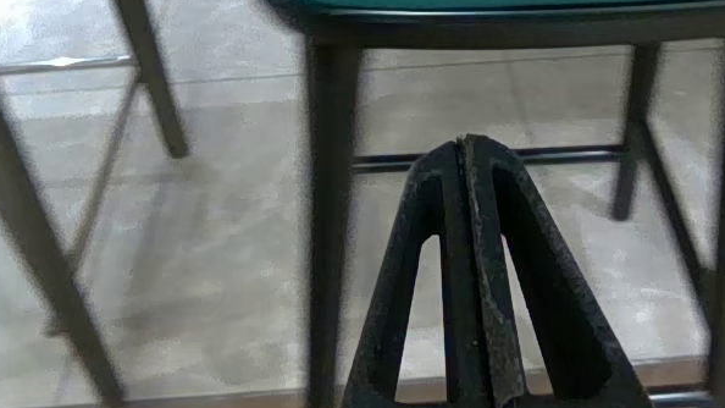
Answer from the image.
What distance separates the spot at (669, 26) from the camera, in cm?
40.2 centimeters.
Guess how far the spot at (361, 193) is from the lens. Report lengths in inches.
43.4 inches.
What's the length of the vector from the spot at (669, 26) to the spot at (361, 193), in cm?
72.3 centimeters.
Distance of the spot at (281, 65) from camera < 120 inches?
Yes.
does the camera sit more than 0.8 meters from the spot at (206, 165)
Yes.
